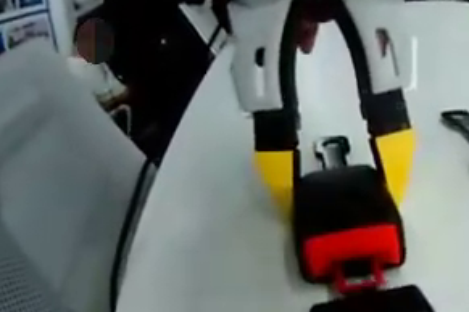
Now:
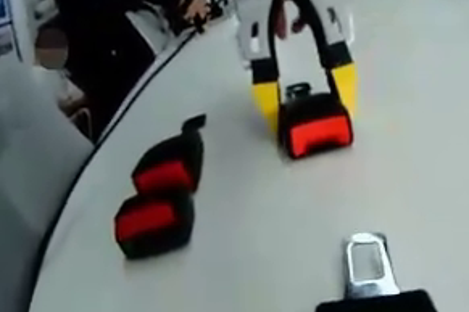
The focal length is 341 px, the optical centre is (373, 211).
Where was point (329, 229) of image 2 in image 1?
out of view
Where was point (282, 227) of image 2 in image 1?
out of view
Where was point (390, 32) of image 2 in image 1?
out of view
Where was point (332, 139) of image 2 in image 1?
out of view
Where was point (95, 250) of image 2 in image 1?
out of view
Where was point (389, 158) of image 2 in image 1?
out of view
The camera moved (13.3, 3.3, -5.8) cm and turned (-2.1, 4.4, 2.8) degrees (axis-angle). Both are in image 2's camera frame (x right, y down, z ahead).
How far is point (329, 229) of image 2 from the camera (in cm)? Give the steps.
In image 1: out of view, so can't triangulate
Depth by eye: about 19.0 cm
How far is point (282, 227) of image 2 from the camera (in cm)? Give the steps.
In image 1: out of view, so can't triangulate
Depth by eye: about 19.4 cm
